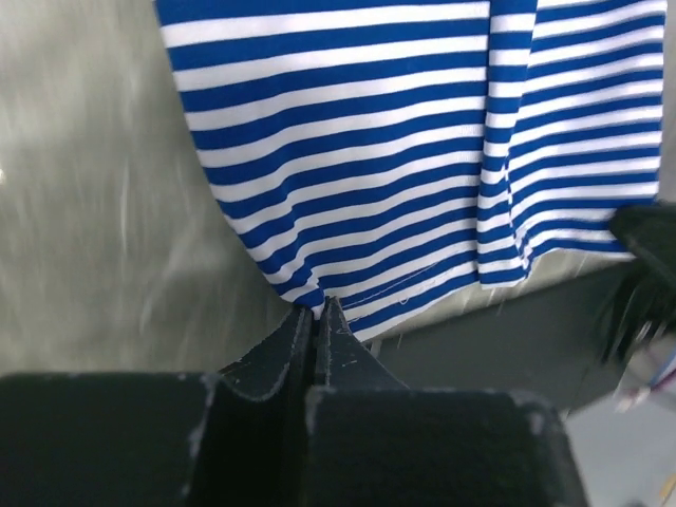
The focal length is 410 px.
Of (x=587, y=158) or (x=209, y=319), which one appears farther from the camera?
(x=587, y=158)

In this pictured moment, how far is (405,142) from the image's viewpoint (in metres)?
0.14

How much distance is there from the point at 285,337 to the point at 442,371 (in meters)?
0.13

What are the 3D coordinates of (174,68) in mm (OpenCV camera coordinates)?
(-40, -46, 101)

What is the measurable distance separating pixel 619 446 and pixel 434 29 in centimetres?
46.2

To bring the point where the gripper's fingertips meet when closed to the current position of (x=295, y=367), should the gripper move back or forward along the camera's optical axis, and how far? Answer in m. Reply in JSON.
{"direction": "back", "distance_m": 0.065}

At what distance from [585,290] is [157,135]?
0.25 m

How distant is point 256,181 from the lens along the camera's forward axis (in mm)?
119

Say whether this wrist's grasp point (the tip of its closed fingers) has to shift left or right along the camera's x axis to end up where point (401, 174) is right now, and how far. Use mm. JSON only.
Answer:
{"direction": "right", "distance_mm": 29}

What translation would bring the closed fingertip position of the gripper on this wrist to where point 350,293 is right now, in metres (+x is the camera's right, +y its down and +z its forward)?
(0.011, -0.004, 0.008)

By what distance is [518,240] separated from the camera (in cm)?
17.9

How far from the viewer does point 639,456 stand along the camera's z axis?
46.5 cm

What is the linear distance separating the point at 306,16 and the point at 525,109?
96 millimetres

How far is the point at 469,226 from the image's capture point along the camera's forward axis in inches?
6.79

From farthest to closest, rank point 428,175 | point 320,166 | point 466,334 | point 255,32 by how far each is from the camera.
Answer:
point 466,334
point 428,175
point 320,166
point 255,32

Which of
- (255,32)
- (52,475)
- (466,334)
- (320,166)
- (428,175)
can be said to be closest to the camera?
(52,475)

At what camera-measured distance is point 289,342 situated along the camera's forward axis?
0.10m

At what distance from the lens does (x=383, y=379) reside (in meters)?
0.08

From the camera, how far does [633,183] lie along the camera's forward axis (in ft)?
0.54

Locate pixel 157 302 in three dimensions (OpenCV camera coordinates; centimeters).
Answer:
(-5.4, 1.4, 12.5)

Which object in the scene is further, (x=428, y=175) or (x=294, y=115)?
(x=428, y=175)

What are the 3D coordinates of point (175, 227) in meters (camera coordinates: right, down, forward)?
(-0.046, -0.008, 0.119)

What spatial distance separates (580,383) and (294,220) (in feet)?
0.91

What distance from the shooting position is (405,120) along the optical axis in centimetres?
13.8

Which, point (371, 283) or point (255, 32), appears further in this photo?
point (371, 283)

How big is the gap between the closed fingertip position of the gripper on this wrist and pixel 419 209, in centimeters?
5.2

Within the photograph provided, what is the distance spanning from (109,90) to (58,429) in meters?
0.09
